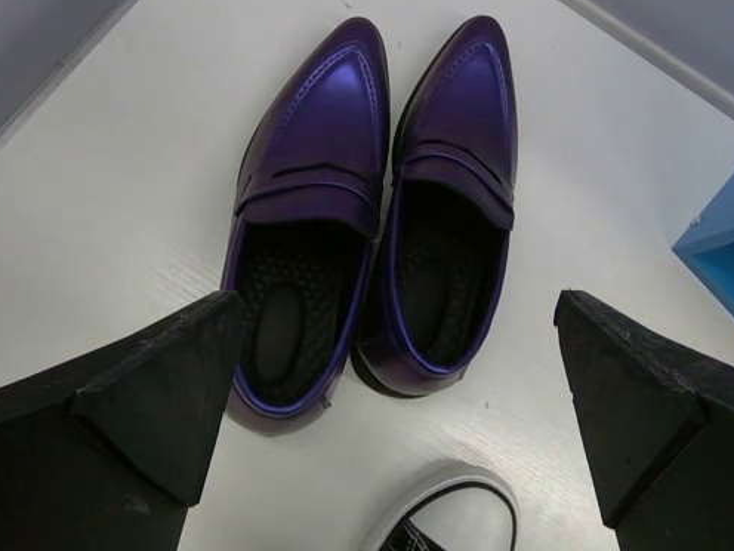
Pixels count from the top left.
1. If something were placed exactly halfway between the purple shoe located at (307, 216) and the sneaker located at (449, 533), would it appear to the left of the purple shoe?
No
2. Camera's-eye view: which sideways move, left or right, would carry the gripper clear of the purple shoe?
Right
